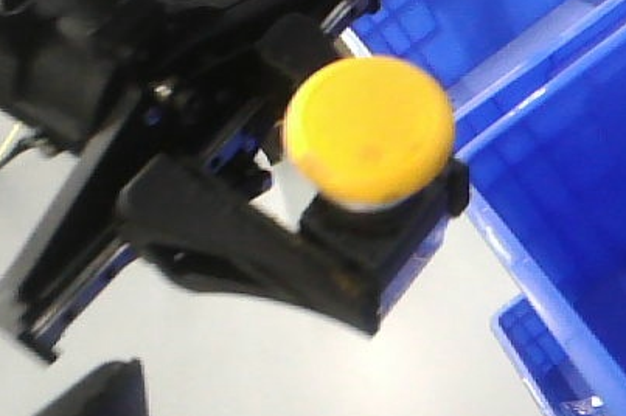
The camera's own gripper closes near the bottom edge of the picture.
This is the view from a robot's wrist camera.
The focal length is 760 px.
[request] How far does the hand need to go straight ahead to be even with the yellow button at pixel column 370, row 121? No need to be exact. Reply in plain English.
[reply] 69 mm.
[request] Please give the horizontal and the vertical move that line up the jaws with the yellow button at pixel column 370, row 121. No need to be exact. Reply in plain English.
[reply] It needs 6 mm left and 27 mm up.
